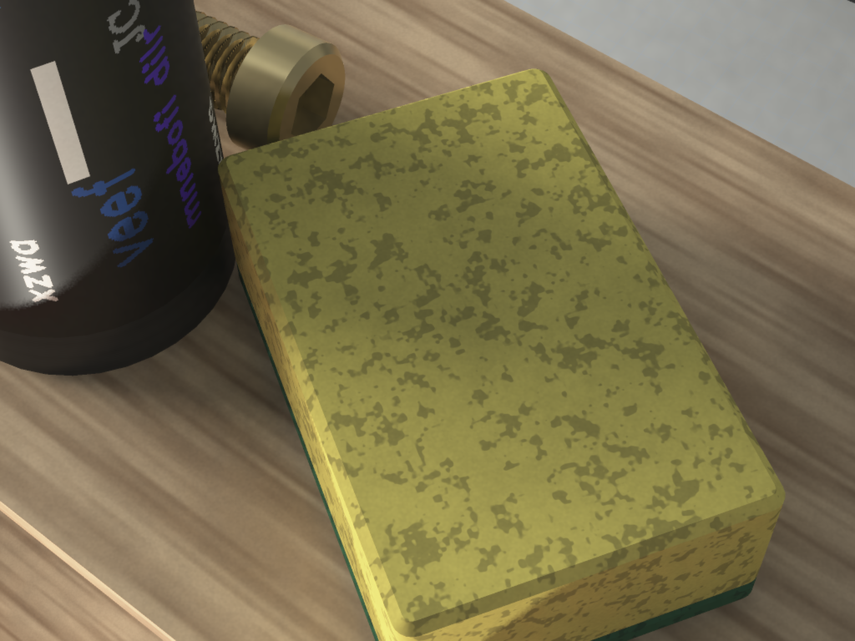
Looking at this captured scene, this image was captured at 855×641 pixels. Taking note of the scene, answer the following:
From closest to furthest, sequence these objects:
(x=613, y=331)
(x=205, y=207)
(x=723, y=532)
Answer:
(x=723, y=532) → (x=613, y=331) → (x=205, y=207)

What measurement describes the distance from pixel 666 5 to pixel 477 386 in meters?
1.851

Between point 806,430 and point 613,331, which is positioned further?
point 806,430

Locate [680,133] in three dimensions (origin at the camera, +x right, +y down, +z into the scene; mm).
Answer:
(61, -45, 379)

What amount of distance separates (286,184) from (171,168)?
0.025 meters

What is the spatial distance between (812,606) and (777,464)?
32 mm

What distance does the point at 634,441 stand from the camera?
28.5 cm

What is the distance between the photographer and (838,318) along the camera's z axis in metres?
0.348

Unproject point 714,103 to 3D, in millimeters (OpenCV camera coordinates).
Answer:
(360, -272, 1967)

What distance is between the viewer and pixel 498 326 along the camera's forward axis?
299mm

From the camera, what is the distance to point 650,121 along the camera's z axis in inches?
15.03

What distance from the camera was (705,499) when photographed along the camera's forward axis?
27.8cm

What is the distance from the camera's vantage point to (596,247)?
0.310 m

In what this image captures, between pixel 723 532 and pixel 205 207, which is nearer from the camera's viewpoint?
pixel 723 532

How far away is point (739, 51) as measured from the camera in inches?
79.43

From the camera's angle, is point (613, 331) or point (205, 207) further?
point (205, 207)

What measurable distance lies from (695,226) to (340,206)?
3.63 inches

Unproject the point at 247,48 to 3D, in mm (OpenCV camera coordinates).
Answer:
(-42, -64, 366)

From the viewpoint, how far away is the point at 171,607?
31.1 cm

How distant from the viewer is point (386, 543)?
10.78 inches

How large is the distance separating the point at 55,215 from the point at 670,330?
0.390ft

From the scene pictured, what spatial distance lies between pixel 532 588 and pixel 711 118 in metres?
0.156

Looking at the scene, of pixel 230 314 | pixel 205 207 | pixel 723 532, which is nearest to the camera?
pixel 723 532
